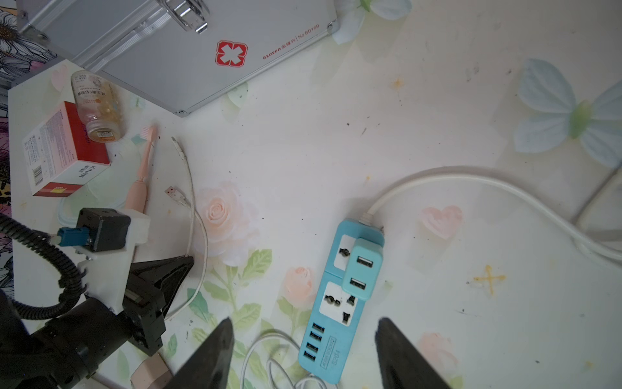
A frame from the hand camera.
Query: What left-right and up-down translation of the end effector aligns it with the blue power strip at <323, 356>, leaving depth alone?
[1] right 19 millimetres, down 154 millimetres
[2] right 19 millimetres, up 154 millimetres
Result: [1]
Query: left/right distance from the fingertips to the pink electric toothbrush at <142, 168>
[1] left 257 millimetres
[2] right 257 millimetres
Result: [1]
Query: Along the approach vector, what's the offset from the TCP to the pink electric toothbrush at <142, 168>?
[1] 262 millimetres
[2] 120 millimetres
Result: [1]
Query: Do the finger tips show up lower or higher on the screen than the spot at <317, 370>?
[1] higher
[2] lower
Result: [1]
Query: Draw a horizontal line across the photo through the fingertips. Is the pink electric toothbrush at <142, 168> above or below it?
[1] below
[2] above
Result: [2]
